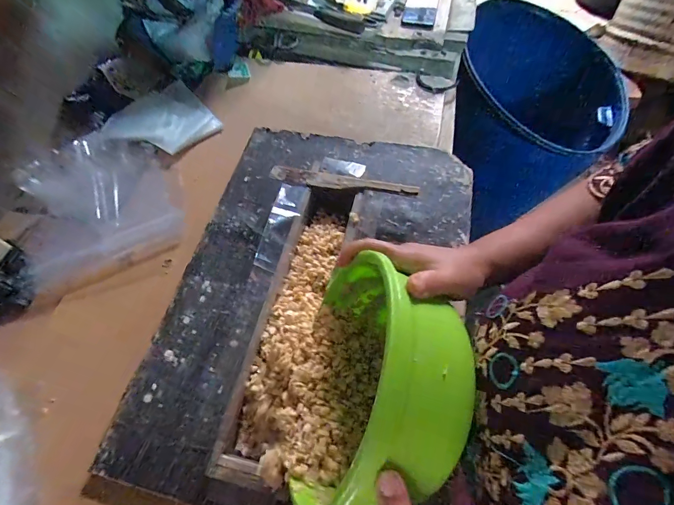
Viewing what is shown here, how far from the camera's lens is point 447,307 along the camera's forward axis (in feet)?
0.89

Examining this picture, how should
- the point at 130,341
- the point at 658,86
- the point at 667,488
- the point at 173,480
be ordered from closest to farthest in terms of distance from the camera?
the point at 667,488, the point at 173,480, the point at 130,341, the point at 658,86

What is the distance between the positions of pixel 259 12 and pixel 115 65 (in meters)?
0.33

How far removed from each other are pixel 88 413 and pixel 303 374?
0.29 metres

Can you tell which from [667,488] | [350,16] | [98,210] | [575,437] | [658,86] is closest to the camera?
[667,488]

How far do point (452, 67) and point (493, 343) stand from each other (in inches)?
27.51

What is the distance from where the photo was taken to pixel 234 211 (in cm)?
55.9

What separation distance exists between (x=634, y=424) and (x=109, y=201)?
713 mm

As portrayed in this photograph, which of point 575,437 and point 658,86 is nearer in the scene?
point 575,437

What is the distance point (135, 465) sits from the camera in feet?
1.28

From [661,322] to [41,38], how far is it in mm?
905

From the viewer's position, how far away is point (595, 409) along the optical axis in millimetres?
179

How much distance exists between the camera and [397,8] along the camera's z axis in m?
0.81

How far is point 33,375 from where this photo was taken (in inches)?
17.85

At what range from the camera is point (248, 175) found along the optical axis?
598 mm

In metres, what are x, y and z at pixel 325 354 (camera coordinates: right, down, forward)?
(-0.012, 0.105, 0.363)

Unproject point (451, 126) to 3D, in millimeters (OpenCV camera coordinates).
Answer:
(219, -243, 675)

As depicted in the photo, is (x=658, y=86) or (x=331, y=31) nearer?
(x=331, y=31)

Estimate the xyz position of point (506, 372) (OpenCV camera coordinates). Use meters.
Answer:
(0.111, 0.078, 0.229)

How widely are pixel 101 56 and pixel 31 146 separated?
224 mm

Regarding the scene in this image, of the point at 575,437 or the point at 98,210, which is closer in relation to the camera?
the point at 575,437

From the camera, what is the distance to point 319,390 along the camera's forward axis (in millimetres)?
344

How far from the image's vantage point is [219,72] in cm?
74.9
